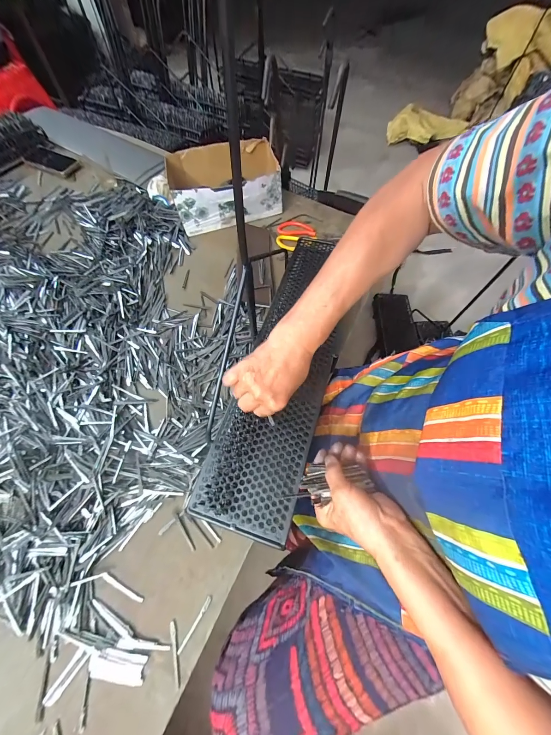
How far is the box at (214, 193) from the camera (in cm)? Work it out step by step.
Opposite edges: (173, 197), (280, 170)
Actual size ≈ 30.7 cm
Size in pixels = √((280 - 173)² + (197 - 170)²) = 110 px
Focal length ≈ 270 px
Depth = focal length × actual size / size in pixels = 270 × 30.7 / 110 = 75.4 cm
